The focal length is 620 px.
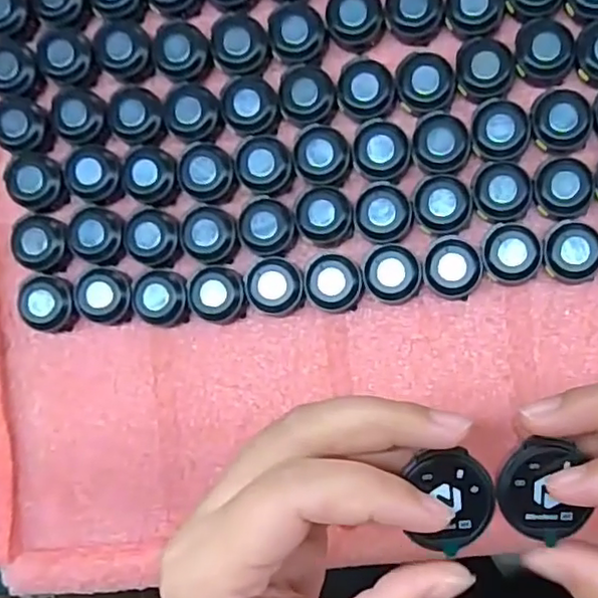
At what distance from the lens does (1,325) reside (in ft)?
1.255

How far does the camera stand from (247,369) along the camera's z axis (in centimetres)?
34.0

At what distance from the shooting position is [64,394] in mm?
368

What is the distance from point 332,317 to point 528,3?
0.607 feet

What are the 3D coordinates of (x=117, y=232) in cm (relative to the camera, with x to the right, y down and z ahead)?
(-8.7, -3.1, 36.3)

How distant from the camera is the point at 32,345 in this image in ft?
1.251

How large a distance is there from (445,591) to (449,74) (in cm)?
25.5

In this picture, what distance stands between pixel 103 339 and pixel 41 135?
112 millimetres

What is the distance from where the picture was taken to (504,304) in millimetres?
306

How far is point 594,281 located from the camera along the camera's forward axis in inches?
11.56

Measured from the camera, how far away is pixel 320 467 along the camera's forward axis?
0.165 metres

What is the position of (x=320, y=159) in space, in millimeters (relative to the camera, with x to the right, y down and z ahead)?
(16, -67, 331)

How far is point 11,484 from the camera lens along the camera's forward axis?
1.214ft

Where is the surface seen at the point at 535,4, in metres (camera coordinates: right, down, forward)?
(0.121, -0.145, 0.314)

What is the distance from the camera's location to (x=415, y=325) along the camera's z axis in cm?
31.7
